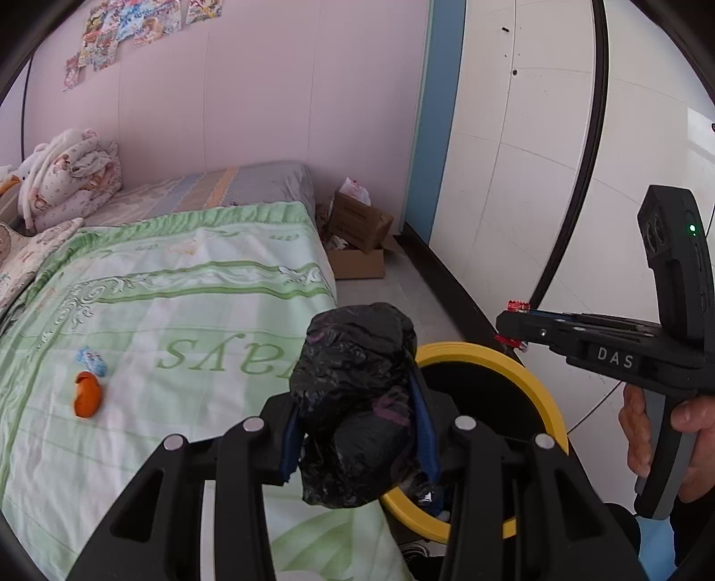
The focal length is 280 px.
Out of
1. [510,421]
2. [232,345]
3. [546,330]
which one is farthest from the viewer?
[510,421]

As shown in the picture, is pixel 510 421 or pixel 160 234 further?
pixel 160 234

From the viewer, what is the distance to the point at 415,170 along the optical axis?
1459 millimetres

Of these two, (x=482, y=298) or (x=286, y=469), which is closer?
(x=286, y=469)

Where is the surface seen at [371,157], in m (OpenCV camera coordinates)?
(0.076, -0.860, 1.439)

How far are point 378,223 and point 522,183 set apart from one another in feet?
2.44

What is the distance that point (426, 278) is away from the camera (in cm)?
149.3

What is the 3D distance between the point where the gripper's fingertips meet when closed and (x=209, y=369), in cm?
24.0

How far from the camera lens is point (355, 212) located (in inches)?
52.17

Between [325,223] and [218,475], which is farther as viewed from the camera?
[325,223]

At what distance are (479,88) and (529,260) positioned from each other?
734 millimetres

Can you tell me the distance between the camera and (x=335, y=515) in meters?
0.19

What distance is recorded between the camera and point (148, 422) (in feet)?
0.70

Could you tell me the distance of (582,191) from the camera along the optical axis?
49.9cm

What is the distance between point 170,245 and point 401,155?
4.534 ft

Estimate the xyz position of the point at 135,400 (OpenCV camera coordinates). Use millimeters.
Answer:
(-262, 112, 229)

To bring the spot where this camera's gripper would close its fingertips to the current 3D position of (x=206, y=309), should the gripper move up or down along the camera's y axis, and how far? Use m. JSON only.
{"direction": "up", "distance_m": 0.027}

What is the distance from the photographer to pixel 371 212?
129.8 centimetres

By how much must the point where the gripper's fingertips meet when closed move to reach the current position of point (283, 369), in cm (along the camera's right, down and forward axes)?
(-8.9, 4.3, 18.6)

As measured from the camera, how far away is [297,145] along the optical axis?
4.319 ft

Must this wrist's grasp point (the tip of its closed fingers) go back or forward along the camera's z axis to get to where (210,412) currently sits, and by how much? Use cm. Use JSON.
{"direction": "forward", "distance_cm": 11.3}

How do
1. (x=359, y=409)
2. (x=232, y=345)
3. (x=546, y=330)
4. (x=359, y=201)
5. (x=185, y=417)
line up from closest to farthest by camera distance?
(x=359, y=409), (x=546, y=330), (x=185, y=417), (x=232, y=345), (x=359, y=201)

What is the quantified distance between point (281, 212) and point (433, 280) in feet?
3.07

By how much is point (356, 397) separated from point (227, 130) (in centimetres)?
162.1

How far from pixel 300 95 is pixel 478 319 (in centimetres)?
142.0

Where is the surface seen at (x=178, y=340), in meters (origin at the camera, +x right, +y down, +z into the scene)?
(-0.243, 0.049, 0.313)

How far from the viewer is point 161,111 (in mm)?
946
